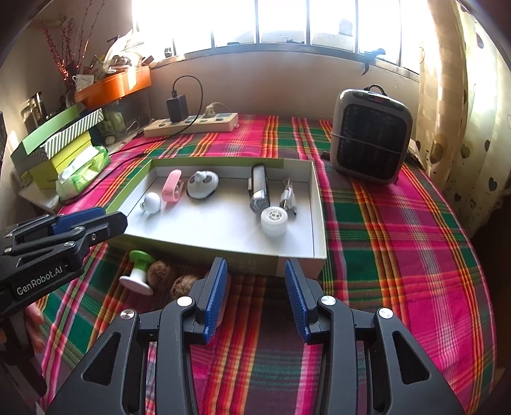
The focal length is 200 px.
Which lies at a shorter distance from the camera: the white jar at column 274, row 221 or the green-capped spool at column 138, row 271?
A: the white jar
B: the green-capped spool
B
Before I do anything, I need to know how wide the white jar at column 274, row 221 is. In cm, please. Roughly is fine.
3 cm
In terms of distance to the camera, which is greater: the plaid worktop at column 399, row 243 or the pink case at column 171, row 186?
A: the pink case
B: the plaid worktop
A
